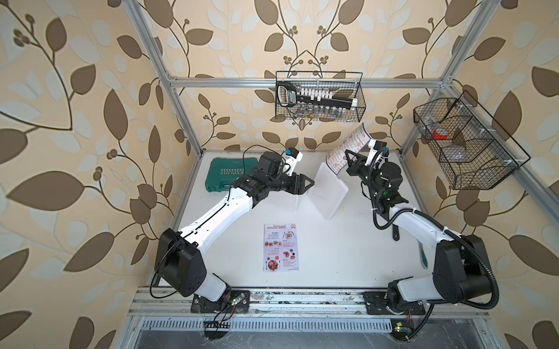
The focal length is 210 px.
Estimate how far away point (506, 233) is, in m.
0.674
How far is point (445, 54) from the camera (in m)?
0.854
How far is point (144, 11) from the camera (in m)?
0.759
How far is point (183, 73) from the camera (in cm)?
91.9
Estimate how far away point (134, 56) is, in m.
0.768
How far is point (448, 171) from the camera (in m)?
0.661
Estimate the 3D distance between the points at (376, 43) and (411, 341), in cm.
104.5
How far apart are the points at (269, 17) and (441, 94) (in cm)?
77.9
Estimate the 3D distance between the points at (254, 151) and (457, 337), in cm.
112.7
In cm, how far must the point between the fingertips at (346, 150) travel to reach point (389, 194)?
22.3
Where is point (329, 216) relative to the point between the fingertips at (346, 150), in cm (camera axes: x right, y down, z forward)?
-3.6, 27.5, 13.5
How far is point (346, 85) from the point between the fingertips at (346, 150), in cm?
31.9
